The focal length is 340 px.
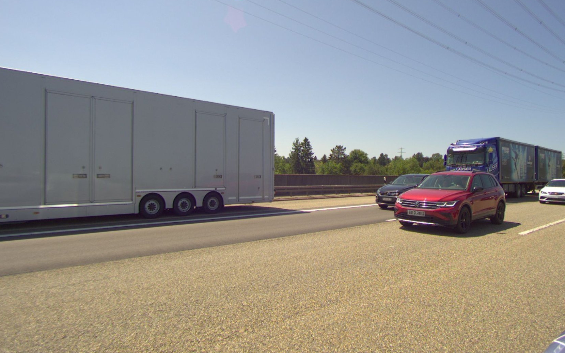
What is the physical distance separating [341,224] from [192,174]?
557cm

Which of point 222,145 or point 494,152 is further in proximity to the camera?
point 494,152

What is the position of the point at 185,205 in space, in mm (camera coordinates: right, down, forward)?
(-3397, 973, 12010)

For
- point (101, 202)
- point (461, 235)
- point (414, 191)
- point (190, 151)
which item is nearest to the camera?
point (461, 235)

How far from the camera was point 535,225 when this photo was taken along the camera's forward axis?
32.4 feet

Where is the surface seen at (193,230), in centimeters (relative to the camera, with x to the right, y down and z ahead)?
(-228, 132, 874)

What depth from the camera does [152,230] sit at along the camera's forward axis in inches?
349

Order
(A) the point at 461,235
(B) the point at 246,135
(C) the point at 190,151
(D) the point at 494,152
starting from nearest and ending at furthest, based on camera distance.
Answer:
(A) the point at 461,235, (C) the point at 190,151, (B) the point at 246,135, (D) the point at 494,152

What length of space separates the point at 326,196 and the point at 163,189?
11.4m

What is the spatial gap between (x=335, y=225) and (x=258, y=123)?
590 cm

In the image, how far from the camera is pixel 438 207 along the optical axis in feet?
28.0

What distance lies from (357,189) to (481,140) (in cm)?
873

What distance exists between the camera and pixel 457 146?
21.1 metres

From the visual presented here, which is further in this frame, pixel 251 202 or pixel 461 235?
pixel 251 202

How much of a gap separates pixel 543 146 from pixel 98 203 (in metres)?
31.5

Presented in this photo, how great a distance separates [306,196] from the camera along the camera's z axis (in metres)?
20.3

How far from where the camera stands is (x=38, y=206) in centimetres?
935

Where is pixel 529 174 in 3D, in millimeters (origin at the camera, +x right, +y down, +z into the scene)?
(18337, -159, 24540)

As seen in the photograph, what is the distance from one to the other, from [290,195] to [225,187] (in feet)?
26.0

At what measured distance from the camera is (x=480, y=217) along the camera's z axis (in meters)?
9.98

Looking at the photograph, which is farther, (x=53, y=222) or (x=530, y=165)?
(x=530, y=165)

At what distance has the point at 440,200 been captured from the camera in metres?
8.57

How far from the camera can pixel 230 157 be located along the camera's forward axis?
13.1 metres
